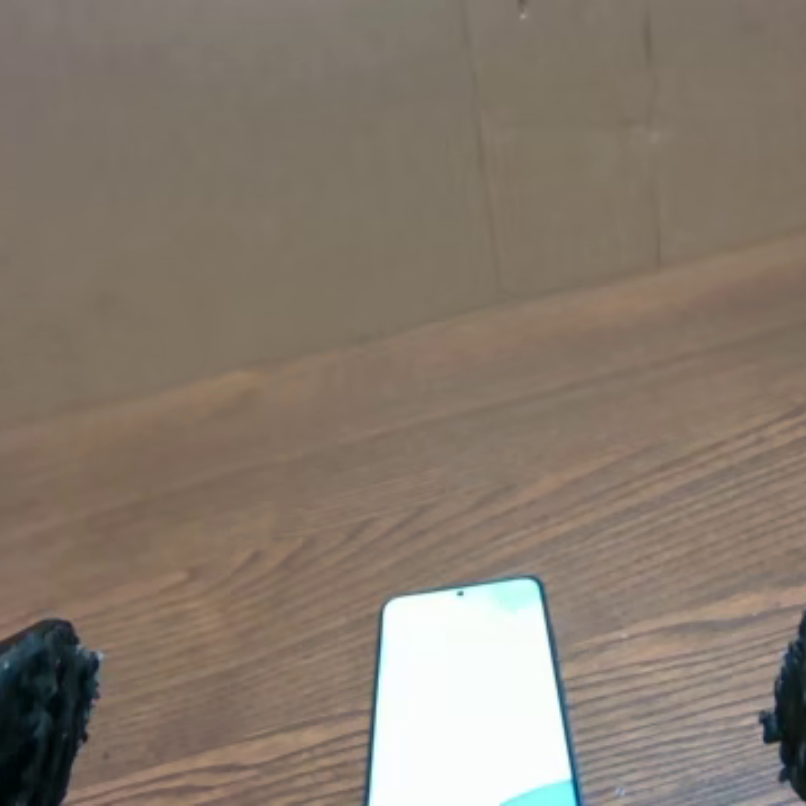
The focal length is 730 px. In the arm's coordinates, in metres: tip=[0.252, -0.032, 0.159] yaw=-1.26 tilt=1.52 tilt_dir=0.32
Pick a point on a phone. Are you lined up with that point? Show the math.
Phone: pixel (469, 715)
Spot straight below the gripper: below the picture
Offset right in the picture: about -0.019 m
Offset up in the picture: about 0.115 m
Picture right, in the arm's axes = (cos(yaw), sin(yaw)) = (cos(-1.26), sin(-1.26)) = (0.306, -0.952)
Picture up, in the arm's axes = (-sin(yaw), cos(yaw)) = (0.952, 0.306)
Move = offset right * picture right + offset up * picture up = -0.019 * (0.306, -0.952) + 0.115 * (0.952, 0.306) = (0.104, 0.053) m
Target = tip + move = (0.252, -0.032) + (0.104, 0.053) = (0.356, 0.021) m
Distance to move = sqrt(0.104^2 + 0.053^2) = 0.117 m
Lined up (within 0.02 m)? 0.117 >= 0.02, so no
